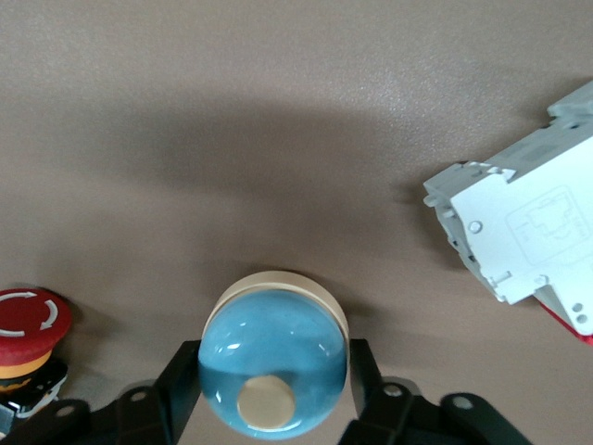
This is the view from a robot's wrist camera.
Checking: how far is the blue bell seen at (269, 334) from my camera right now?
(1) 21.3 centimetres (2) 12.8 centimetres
(2)

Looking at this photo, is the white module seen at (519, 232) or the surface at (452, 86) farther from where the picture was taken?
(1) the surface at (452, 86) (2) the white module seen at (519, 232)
(1)

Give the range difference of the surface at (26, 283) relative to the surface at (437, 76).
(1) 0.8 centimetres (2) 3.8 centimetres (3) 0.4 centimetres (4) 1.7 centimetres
(2)

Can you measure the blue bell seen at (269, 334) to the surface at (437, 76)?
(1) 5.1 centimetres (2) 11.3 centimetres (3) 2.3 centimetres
(2)

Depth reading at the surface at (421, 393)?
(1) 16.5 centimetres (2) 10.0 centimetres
(1)

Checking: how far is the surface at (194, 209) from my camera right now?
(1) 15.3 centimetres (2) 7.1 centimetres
(1)

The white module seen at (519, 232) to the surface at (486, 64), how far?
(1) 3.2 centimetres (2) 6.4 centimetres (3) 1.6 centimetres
(2)

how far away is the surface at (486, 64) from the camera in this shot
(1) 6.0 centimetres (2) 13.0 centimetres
(2)

